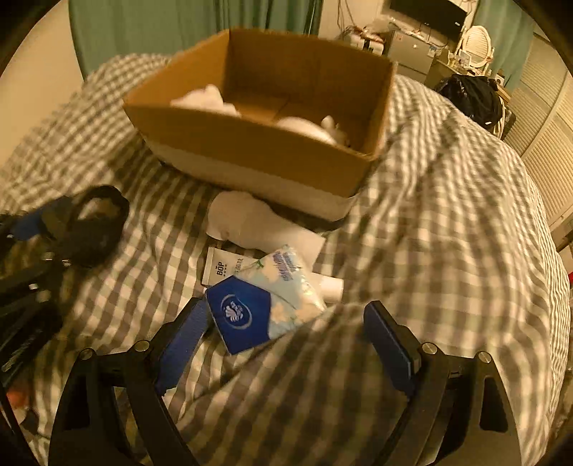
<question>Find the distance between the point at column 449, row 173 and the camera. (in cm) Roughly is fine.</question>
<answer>about 19 cm</answer>
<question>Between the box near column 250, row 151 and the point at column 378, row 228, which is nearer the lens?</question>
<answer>the box near column 250, row 151</answer>
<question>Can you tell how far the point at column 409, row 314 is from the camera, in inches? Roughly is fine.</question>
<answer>about 4 in</answer>
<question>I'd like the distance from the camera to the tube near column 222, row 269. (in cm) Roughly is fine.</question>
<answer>about 18 cm</answer>
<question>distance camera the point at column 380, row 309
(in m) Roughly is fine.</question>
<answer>about 0.10 m</answer>
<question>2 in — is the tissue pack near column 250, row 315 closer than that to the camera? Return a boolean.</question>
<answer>false</answer>
